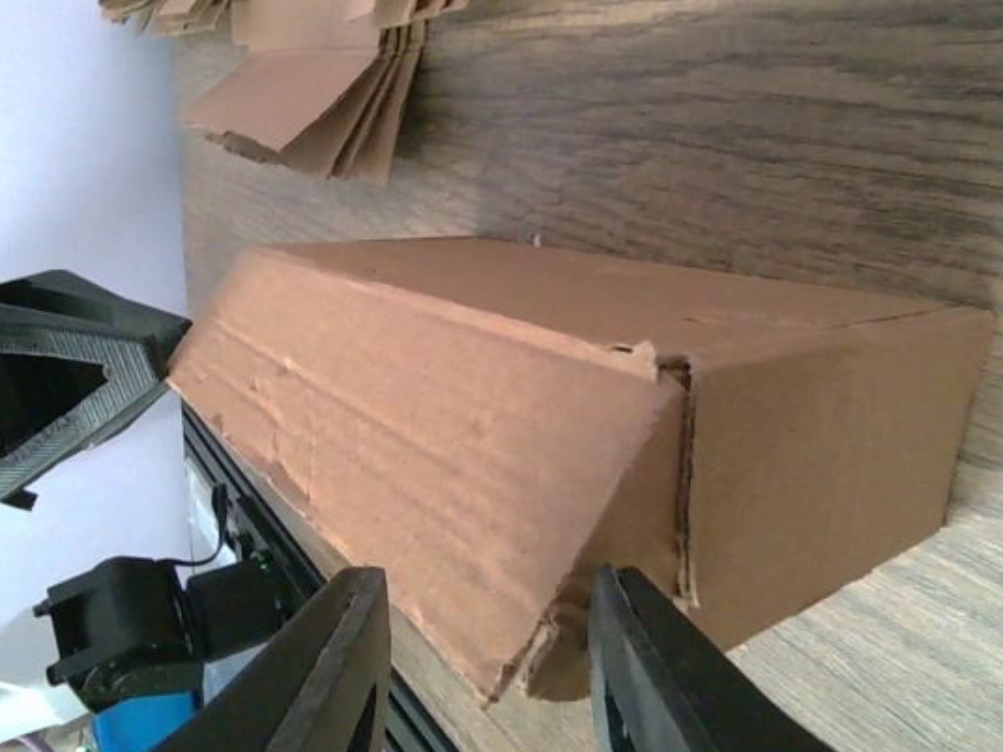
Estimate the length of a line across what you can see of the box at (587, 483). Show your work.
Physical size ≈ 16.3 cm
Endpoints: (219, 433), (932, 531)
Apparent size = sqrt((932 - 219)^2 + (531 - 433)^2) = 720 px
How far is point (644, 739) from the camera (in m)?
0.071
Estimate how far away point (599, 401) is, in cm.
10.6
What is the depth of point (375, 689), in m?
0.089
